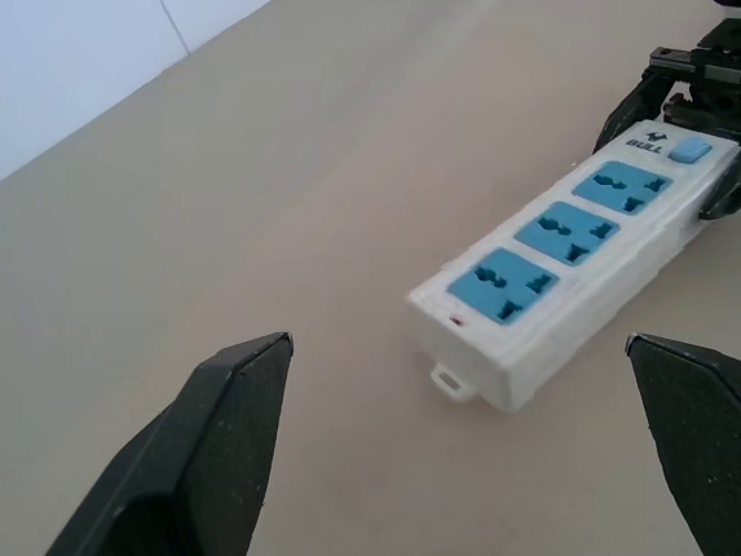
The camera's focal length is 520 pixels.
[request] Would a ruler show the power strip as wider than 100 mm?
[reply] No
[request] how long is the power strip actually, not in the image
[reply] 185 mm
